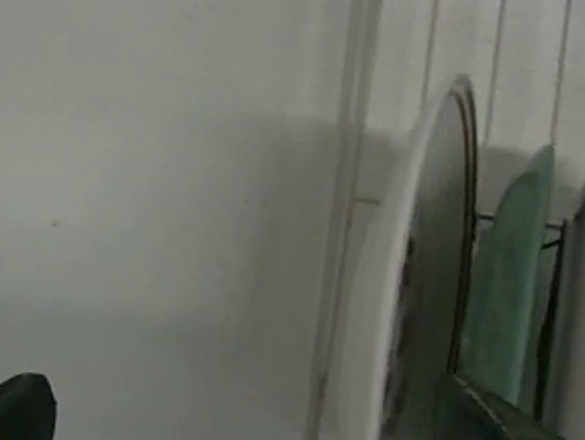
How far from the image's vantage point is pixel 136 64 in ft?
1.20

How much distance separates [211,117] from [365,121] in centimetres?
7.0

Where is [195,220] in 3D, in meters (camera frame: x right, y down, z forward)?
(-0.044, 0.000, 0.362)

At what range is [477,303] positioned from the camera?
245 millimetres

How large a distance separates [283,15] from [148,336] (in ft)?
0.52

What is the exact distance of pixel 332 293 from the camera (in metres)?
0.36

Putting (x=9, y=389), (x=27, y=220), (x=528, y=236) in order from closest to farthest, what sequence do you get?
(x=9, y=389) < (x=528, y=236) < (x=27, y=220)

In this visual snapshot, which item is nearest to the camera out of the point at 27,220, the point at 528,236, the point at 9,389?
the point at 9,389

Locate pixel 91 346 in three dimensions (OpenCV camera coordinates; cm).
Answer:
(-9.1, 5.7, 35.4)

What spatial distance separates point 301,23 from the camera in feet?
1.23

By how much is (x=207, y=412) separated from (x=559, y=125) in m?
0.21

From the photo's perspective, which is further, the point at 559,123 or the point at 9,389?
the point at 559,123

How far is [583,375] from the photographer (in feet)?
0.69

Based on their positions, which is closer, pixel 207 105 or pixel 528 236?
pixel 528 236

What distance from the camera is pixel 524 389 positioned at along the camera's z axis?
224mm

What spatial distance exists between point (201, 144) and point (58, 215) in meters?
0.07

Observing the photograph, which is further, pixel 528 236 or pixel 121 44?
pixel 121 44

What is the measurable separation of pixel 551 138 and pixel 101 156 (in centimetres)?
20.6

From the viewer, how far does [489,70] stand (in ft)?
1.24

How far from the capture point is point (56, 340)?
35.3 cm

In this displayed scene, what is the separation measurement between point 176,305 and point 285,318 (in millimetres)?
49

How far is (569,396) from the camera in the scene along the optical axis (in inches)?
8.49

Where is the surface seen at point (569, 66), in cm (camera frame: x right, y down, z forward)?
(12.8, -7.0, 38.1)
